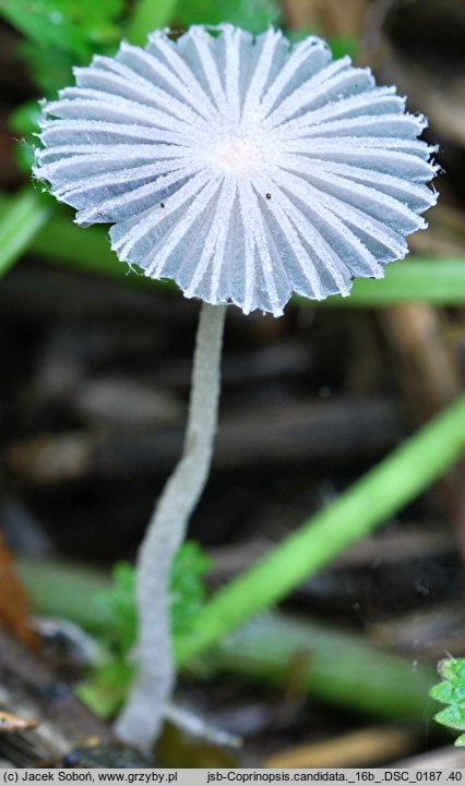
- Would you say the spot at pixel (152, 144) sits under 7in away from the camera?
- yes
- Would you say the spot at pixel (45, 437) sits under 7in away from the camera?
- yes
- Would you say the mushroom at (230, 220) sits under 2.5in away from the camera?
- no
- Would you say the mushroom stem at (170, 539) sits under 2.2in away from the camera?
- no
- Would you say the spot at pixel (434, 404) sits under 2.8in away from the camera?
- no
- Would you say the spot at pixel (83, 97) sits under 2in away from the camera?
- no
